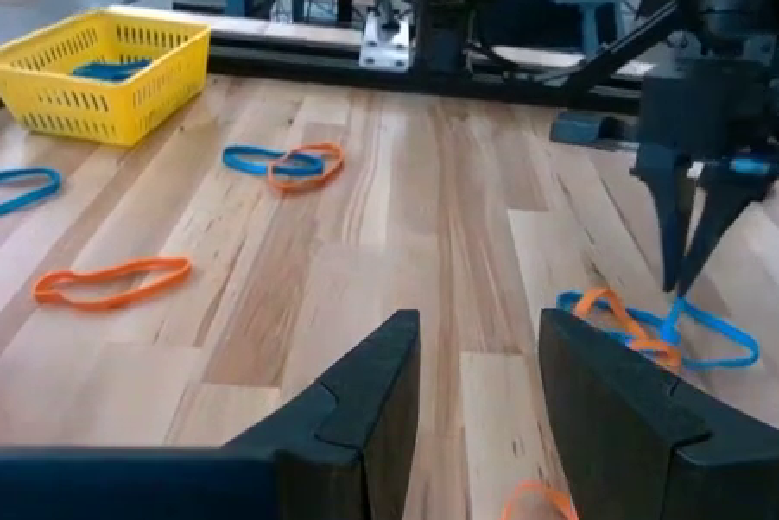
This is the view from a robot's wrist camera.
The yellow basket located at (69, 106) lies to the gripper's left.
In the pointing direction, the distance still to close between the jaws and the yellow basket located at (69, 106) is 31.0 centimeters.
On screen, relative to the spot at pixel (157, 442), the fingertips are higher.
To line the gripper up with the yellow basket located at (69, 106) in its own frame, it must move 0.9 centimeters up.
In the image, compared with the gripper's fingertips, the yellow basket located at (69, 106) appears higher.
